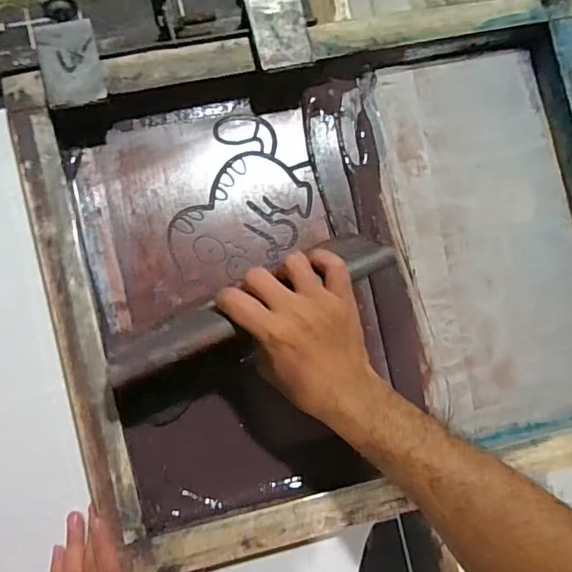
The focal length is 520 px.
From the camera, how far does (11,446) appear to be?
52.1 cm

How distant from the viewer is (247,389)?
20.01 inches

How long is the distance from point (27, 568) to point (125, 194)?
402 mm

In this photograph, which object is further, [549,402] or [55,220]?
[549,402]

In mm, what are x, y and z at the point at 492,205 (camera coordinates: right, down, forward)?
(215, -82, 579)

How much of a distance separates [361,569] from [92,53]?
0.55 m

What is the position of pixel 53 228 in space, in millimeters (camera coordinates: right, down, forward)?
(-210, -51, 458)

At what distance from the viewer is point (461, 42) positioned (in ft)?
1.87

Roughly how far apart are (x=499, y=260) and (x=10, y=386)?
0.54 metres

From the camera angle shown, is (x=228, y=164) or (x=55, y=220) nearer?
(x=55, y=220)

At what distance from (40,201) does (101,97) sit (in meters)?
0.11

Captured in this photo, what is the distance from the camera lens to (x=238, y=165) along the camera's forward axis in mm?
533

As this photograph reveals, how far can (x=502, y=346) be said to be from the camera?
560 millimetres

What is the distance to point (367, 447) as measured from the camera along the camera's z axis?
1.261ft

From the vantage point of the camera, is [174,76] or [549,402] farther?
[549,402]

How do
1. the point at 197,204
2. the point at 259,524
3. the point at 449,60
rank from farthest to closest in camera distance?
the point at 449,60
the point at 197,204
the point at 259,524

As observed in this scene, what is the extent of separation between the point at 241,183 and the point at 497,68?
303mm

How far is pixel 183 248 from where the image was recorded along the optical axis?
1.676 feet

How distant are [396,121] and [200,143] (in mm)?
202

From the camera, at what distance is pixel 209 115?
1.751 feet

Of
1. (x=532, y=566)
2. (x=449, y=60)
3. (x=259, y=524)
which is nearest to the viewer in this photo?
(x=532, y=566)

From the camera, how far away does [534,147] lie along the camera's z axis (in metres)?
0.59

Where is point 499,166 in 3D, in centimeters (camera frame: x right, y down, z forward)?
(22.2, -12.3, 58.5)
